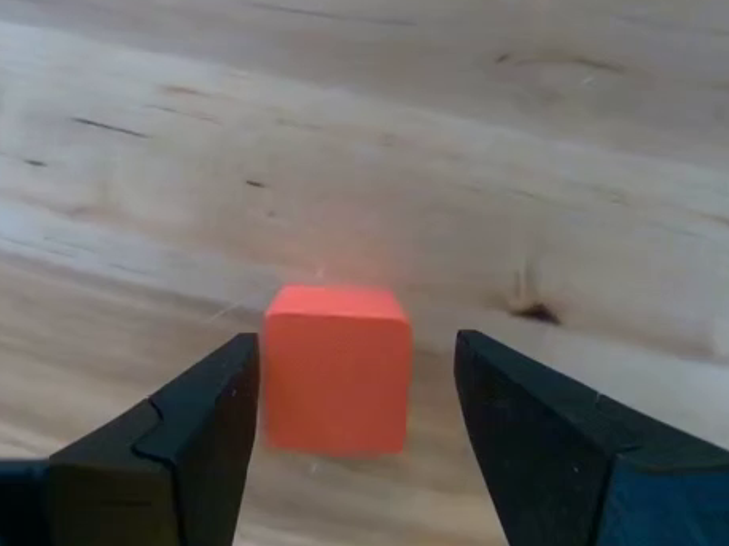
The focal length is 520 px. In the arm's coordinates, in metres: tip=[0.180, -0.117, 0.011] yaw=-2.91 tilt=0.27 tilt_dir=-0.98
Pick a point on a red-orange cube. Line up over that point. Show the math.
Red-orange cube: at (338, 339)
Spot straight below the gripper: (364, 352)
Offset right in the image ≈ -0.005 m
Offset up in the image ≈ 0.003 m
Image right, in the arm's axes = (cos(yaw), sin(yaw)) = (cos(-2.91), sin(-2.91)) = (-0.973, -0.230)
Image up, in the arm's axes = (-sin(yaw), cos(yaw)) = (0.230, -0.973)
Move = offset right × image right + offset up × image up = -0.005 × (-0.973, -0.230) + 0.003 × (0.230, -0.973) = (0.006, -0.002) m
Goal = tip + move = (0.180, -0.117) + (0.006, -0.002) = (0.186, -0.119) m
Distance to move = √(0.006² + (-0.002)²) = 0.006 m
Already lined up (within 0.02 m)? 0.006 < 0.02, so yes
